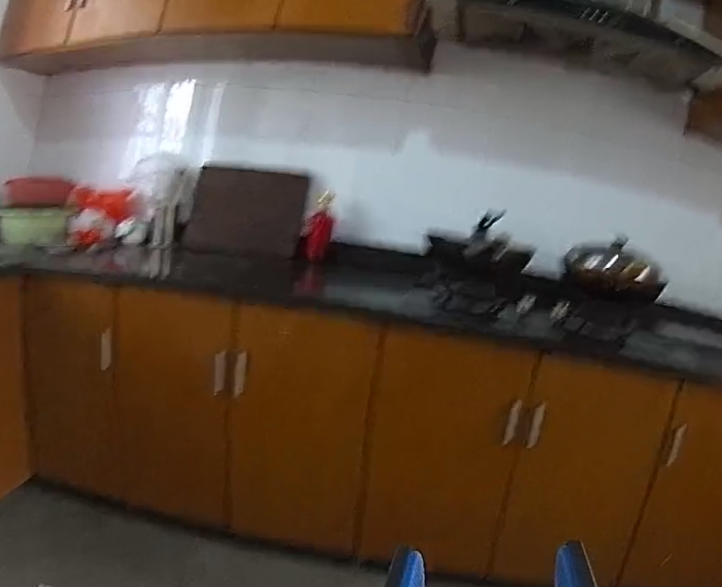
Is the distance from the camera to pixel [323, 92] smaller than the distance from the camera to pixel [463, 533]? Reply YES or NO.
NO.

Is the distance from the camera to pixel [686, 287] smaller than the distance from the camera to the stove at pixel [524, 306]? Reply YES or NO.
NO.

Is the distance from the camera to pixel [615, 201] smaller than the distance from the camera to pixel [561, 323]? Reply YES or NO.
NO.

